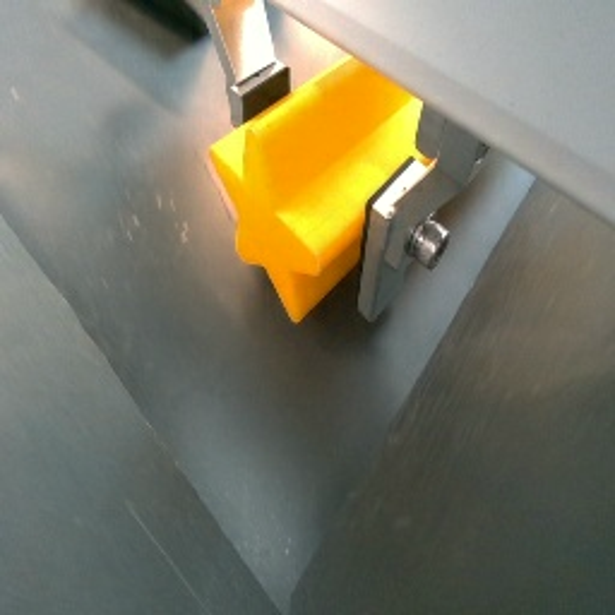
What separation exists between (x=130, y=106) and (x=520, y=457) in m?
0.225

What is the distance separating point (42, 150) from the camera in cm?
19.7

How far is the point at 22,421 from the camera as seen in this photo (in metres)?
0.096

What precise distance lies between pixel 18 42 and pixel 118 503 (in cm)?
26.9

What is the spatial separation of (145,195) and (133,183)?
0.010 meters

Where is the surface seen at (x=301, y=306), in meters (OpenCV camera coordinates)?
(0.000, 0.000, 0.142)

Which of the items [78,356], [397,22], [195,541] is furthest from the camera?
[78,356]

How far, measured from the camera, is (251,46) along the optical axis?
146 mm

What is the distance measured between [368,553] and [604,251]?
3.64 inches

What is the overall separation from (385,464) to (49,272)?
15.0 centimetres

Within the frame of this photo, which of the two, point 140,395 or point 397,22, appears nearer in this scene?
point 397,22

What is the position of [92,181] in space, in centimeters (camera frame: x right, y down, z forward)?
(-10.4, -4.7, 18.5)

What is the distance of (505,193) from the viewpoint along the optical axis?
0.175 meters

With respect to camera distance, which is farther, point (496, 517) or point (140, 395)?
point (140, 395)

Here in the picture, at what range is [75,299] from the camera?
153mm

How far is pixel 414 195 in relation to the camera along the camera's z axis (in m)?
0.112

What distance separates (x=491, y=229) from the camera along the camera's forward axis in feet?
0.542

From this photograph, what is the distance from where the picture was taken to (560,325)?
0.324 feet

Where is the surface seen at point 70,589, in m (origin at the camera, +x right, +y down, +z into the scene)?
(-0.046, 0.043, 0.075)

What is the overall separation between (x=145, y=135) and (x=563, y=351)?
0.199 meters

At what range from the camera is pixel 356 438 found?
4.93 inches

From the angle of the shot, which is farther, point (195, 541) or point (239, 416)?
point (239, 416)

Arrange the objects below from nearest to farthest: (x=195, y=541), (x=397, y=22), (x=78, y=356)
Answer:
(x=397, y=22) < (x=195, y=541) < (x=78, y=356)
